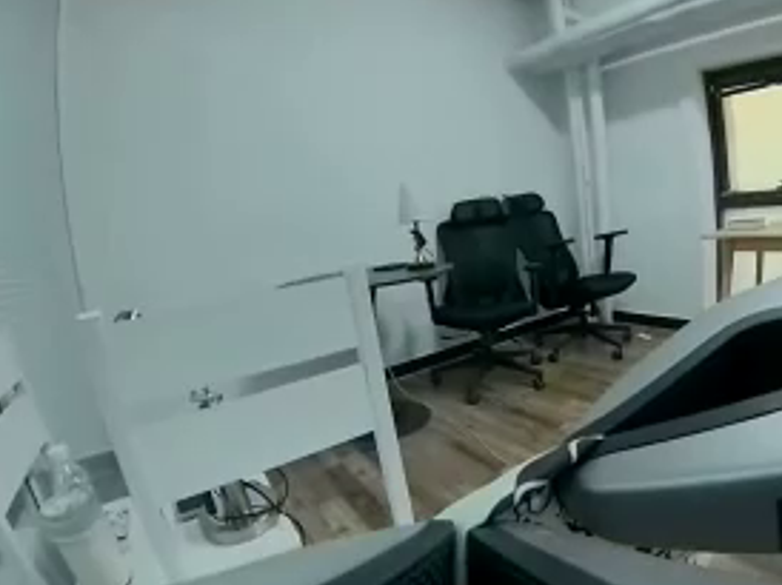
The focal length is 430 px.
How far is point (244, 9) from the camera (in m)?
1.855
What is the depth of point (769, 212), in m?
2.515
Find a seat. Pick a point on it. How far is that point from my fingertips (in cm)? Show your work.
Where the fingertips would meet: at (480, 507), depth ≈ 11.0 cm
Seat: at (466, 292), depth ≈ 268.4 cm
Ahead = object depth - fingertip depth = 268.4 - 11.0 = 257.4 cm
Right of the fingertips ≈ 9.1 cm
Down from the fingertips ≈ -16.5 cm
Straight-line distance = √(ahead² + right² + down²) = √(257.4² + 9.1² + (-16.5)²) = 258.1 cm
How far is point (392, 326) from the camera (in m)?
2.635
